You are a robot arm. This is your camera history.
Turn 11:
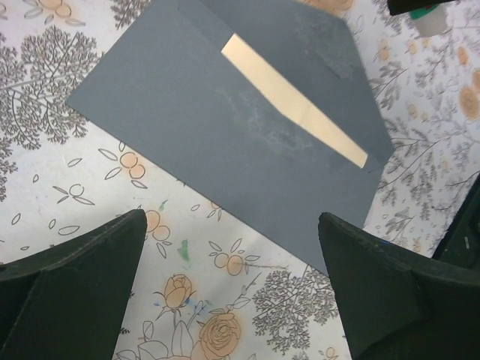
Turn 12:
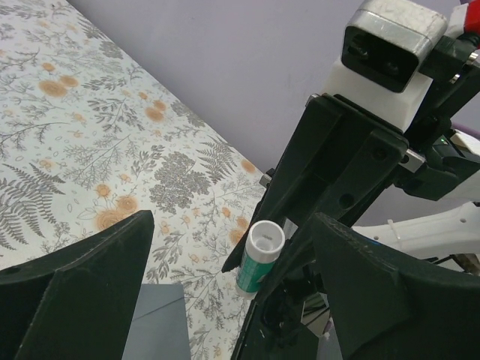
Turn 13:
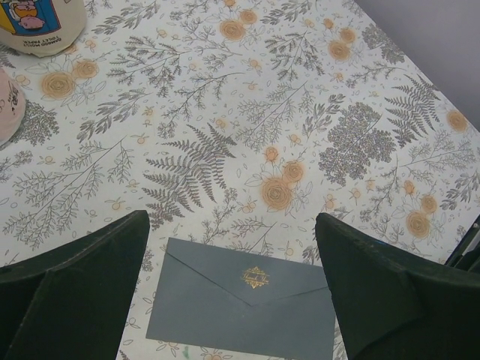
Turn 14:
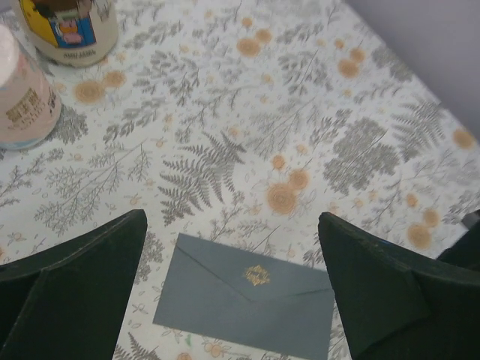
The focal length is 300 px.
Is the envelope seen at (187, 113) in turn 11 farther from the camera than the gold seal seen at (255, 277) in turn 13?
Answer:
Nope
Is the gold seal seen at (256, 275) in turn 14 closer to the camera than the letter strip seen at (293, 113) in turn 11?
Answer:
Nope
